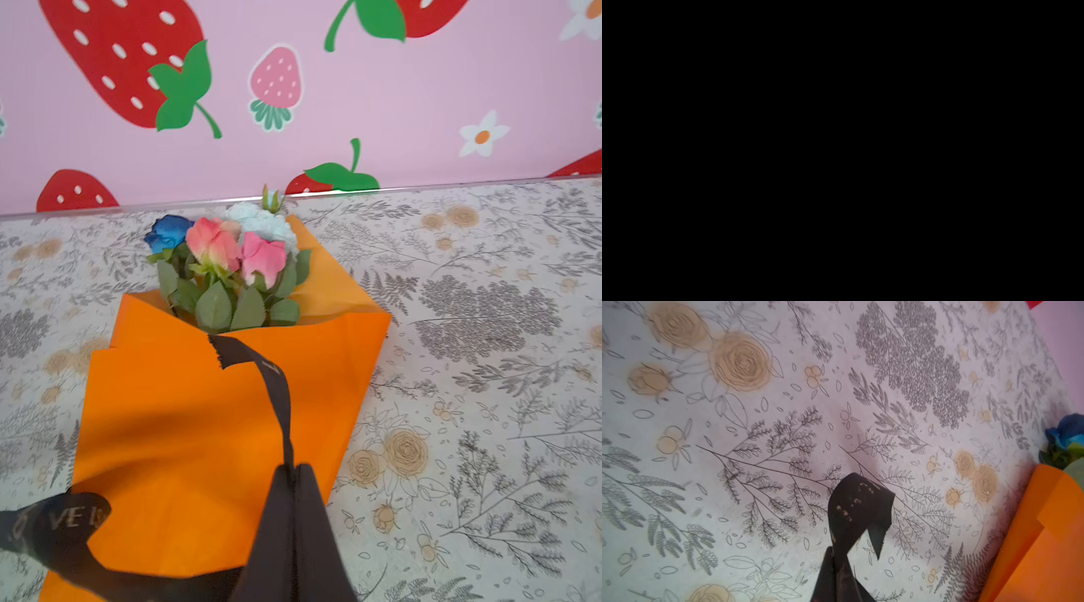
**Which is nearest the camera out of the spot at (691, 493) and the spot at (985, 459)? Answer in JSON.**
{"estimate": "spot at (691, 493)"}

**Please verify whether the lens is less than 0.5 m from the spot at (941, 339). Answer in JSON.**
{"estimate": true}

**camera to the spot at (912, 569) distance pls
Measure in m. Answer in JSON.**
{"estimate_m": 0.170}

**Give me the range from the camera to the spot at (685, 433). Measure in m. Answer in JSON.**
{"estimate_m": 0.112}

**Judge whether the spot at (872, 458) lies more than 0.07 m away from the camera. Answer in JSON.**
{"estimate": true}

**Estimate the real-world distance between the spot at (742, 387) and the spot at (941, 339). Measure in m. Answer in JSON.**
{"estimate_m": 0.210}

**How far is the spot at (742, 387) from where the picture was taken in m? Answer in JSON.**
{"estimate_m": 0.123}

